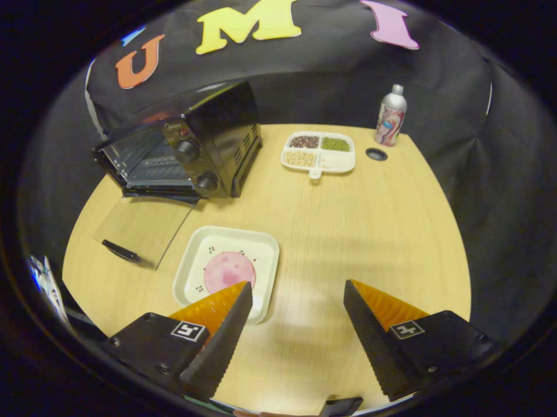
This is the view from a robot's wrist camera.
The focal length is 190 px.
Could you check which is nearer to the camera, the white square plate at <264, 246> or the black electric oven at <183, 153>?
black electric oven
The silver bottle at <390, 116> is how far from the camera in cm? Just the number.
32.7
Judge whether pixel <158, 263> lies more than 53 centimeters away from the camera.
no
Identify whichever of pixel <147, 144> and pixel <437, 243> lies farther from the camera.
pixel <147, 144>
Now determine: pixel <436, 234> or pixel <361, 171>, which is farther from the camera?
pixel <361, 171>
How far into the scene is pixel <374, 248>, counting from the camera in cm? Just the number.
24.7
